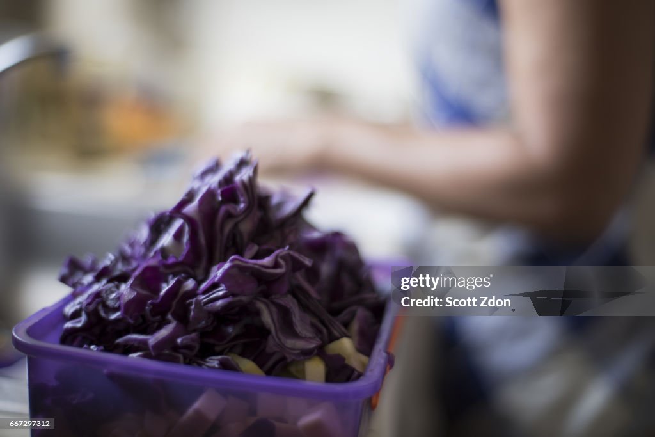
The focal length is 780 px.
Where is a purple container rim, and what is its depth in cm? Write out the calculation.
Location: (212, 376)
Edges: (12, 342), (382, 379)
Span in the image = sqrt((382 - 12)^2 + (379 - 342)^2) = 372 px
Actual span ≈ 17.0 cm
Distance = focal length * actual span / span in the image = 780 * 17.0 / 372 = 35.6 cm
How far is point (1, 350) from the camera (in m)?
0.51
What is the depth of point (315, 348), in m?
0.38
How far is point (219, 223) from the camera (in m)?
0.40
